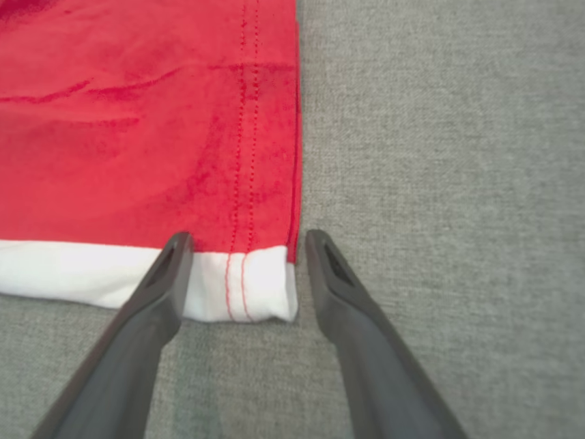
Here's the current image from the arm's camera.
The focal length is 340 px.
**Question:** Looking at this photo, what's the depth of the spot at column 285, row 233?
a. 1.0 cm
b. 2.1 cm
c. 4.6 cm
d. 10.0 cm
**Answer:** d.

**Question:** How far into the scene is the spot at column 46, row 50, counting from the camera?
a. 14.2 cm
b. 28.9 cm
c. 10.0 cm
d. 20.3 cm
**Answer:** a.

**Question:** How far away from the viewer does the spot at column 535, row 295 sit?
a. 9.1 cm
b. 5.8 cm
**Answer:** a.

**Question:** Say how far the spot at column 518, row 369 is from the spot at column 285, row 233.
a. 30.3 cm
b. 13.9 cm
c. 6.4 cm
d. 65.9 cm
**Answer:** c.

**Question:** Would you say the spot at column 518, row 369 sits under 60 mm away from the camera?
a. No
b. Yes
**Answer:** a.

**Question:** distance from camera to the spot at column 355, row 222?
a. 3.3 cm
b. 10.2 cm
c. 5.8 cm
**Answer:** b.

